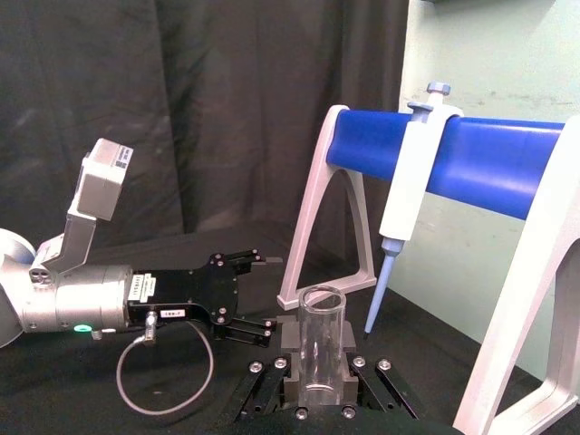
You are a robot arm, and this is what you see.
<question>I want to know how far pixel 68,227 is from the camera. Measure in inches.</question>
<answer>10.0 inches.</answer>
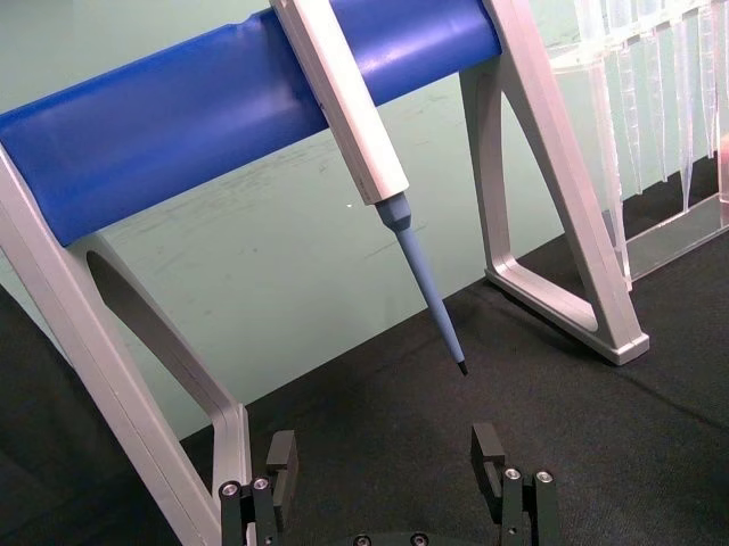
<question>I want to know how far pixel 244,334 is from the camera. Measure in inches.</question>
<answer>27.9 inches.</answer>
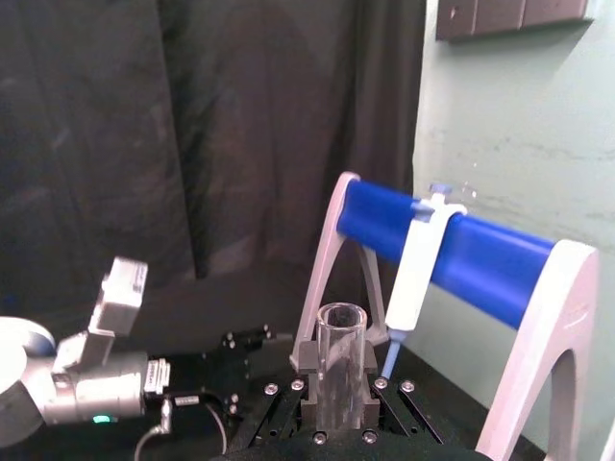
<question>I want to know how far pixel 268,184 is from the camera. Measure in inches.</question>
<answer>32.1 inches.</answer>
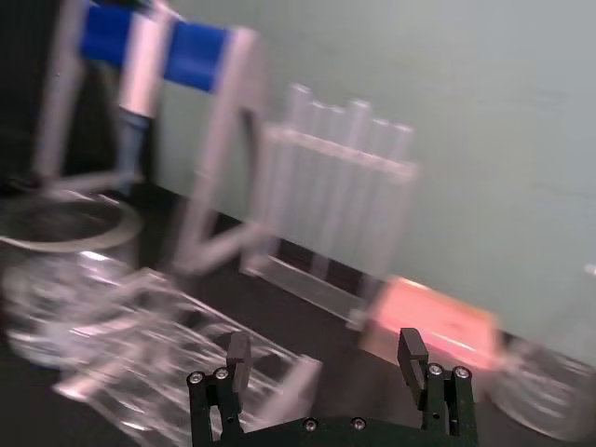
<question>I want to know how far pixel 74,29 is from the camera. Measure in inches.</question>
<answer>18.9 inches.</answer>
